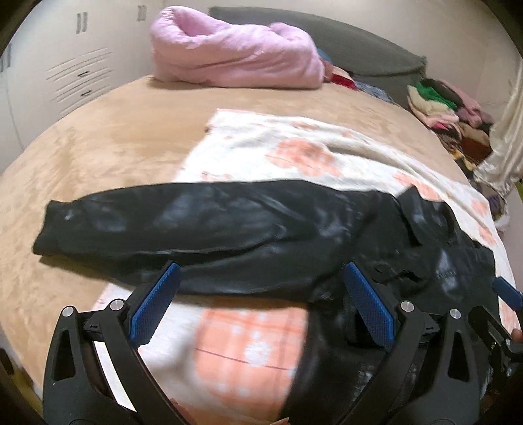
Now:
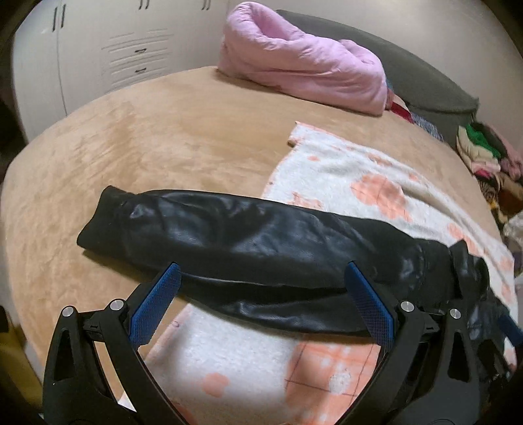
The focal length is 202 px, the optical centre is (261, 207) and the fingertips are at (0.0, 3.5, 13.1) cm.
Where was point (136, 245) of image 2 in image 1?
[71, 242]
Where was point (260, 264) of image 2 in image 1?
[165, 239]
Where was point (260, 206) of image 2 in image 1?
[166, 189]
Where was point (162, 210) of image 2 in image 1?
[87, 209]
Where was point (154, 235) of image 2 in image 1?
[83, 231]
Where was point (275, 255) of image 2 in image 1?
[178, 228]
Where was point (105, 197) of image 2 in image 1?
[48, 210]
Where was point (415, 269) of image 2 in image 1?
[341, 221]
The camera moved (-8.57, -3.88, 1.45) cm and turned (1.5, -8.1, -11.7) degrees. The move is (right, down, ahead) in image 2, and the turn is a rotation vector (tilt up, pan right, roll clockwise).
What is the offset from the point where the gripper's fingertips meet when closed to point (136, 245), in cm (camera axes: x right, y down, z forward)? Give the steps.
In image 1: (71, 242)
Lens distortion: too large to triangulate
Estimated depth ≈ 17.3 cm
Right of the camera ≈ -12.6 cm
Down from the camera ≈ 3.8 cm
From the fingertips = (right, down, depth) - fingertips = (-12.6, 3.8, 17.3) - (0.0, 3.5, 13.1) = (-12.6, 0.3, 4.2) cm
If I closed now, would that point be between the fingertips? no
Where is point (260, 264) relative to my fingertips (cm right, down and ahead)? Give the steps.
In image 1: (165, 239)
Lens distortion: too large to triangulate
Estimated depth ≈ 18.9 cm
Right of the camera ≈ -0.1 cm
Down from the camera ≈ 5.5 cm
From the fingertips = (right, down, depth) - fingertips = (-0.1, 5.5, 18.9) - (0.0, 3.5, 13.1) = (-0.1, 2.0, 5.8) cm
If I closed now, would that point be between the fingertips? no
